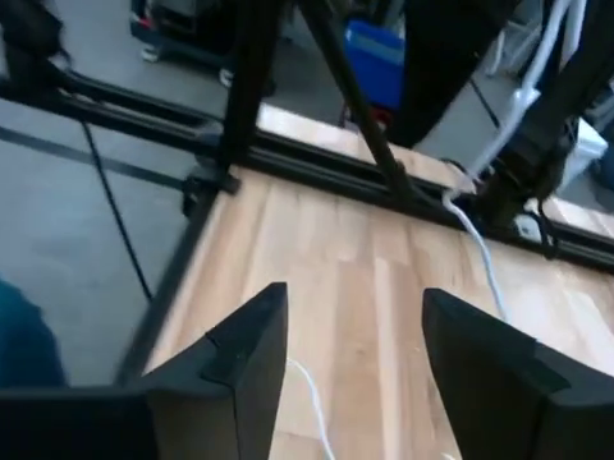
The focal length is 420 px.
Compute the depth of the spot at pixel column 436, row 330 in camera coordinates. I need it in centimetres. Digits only. 9.4
Compute the depth of the spot at pixel column 535, row 175 in camera coordinates. I need it in centimetres. Digits only. 48.9
Compute the depth of the spot at pixel column 82, row 261 in camera coordinates. I need it in centimetres. Digits only. 123.0
